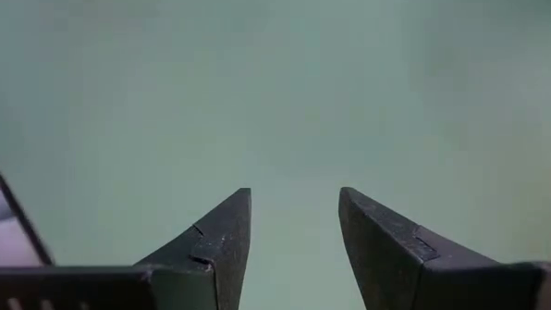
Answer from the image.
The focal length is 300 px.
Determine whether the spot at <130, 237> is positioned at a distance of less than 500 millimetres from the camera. Yes.
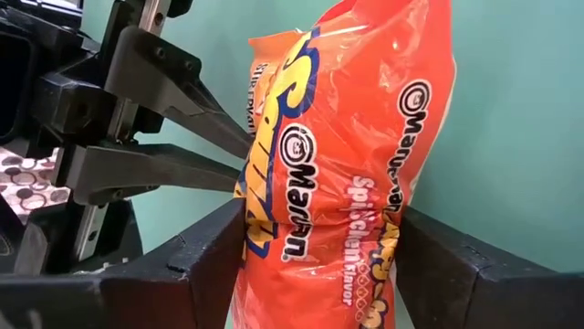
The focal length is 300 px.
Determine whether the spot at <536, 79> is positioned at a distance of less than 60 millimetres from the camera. No.
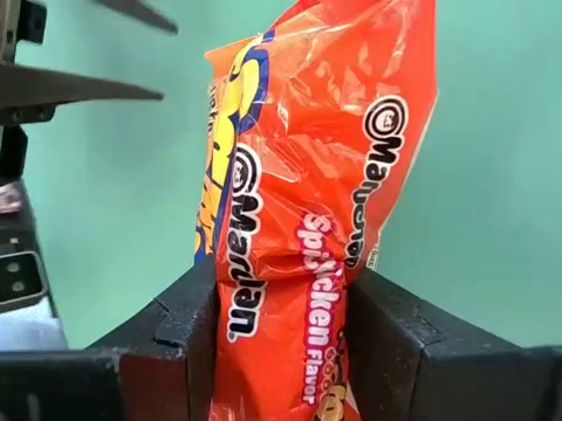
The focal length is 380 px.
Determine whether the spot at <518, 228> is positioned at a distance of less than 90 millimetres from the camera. No.
